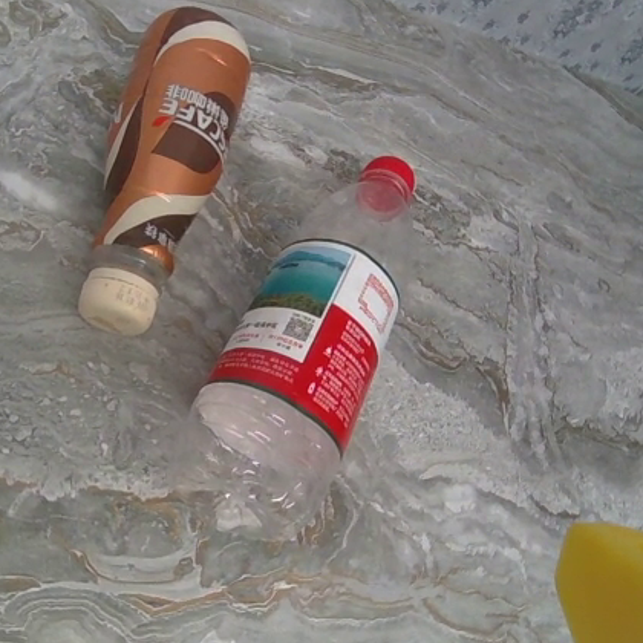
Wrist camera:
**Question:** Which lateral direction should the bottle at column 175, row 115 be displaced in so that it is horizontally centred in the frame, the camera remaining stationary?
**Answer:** Right.

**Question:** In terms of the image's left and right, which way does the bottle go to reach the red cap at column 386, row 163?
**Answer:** Right.

